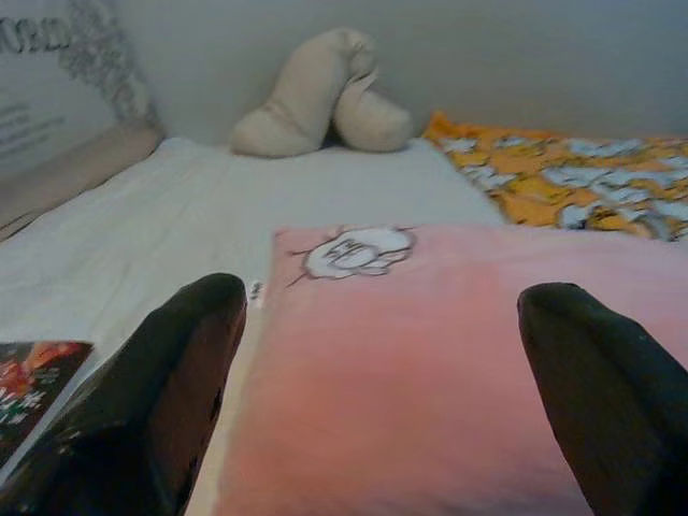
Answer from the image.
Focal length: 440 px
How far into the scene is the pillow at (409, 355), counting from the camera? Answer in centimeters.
25.2
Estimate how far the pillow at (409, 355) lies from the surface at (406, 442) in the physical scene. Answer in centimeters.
4.8
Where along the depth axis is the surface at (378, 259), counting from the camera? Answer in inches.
12.8
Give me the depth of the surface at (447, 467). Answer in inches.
8.6
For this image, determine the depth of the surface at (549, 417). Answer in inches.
3.5
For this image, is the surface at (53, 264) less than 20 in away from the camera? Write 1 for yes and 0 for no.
0
